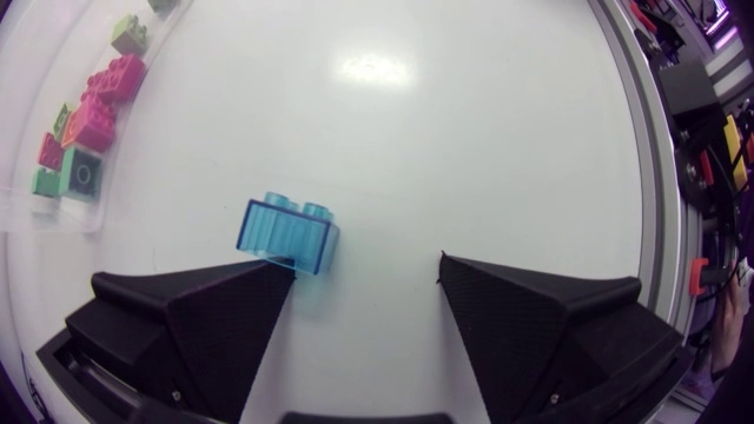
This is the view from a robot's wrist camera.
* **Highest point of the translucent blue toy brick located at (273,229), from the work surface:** 29 millimetres
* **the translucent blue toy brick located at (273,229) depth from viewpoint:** 90 millimetres
